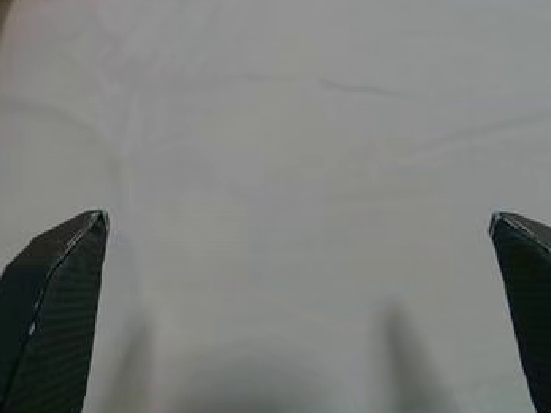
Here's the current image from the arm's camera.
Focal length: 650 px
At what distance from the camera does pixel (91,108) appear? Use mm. 249 mm
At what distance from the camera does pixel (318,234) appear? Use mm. 200 mm
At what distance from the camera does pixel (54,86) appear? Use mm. 259 mm
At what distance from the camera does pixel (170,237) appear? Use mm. 211 mm
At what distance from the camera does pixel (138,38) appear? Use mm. 260 mm
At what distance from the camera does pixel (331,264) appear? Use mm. 194 mm
